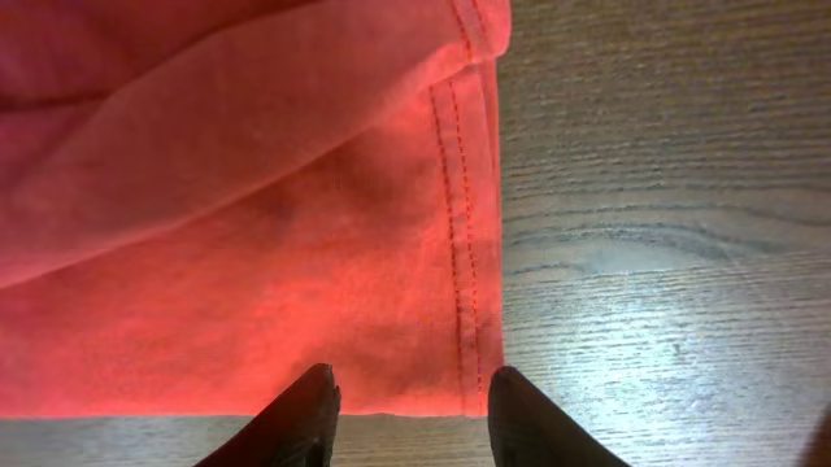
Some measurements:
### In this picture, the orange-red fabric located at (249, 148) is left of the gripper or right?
left

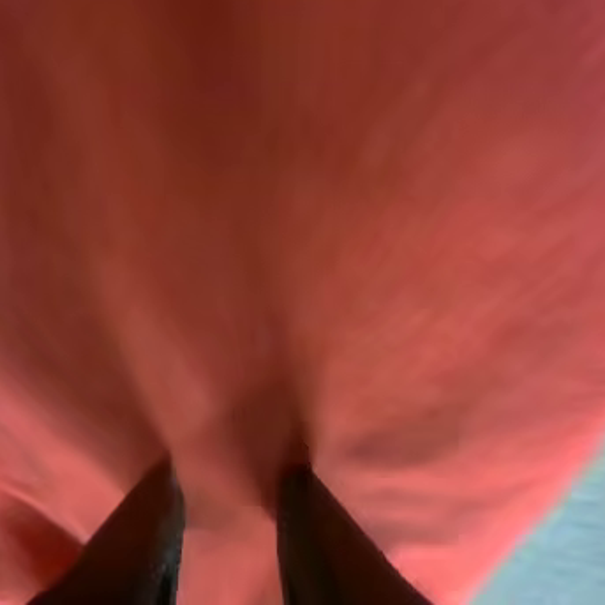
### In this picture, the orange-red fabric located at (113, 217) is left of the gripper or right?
left

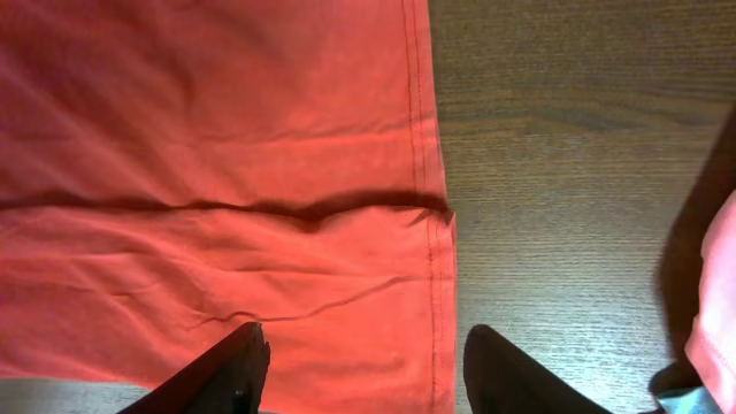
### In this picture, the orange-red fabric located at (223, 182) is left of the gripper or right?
left

